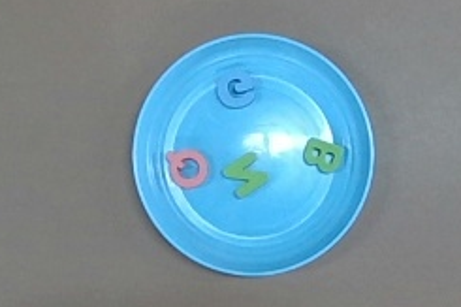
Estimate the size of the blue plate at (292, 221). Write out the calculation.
True span ≈ 20.2 cm
Edges: (132, 155), (375, 155)
Span in the image = 375 − 132 = 243 px
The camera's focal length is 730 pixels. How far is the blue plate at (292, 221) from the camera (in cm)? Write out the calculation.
Depth = focal length × true span / span in the image = 730 × 20.2 / 243 = 60.7 cm
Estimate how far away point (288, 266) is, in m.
0.606
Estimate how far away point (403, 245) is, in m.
0.626
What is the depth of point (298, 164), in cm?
61.9
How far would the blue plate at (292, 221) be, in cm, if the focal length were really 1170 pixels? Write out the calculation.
Depth = focal length × true span / span in the image = 1170 × 20.2 / 243 = 97.3 cm
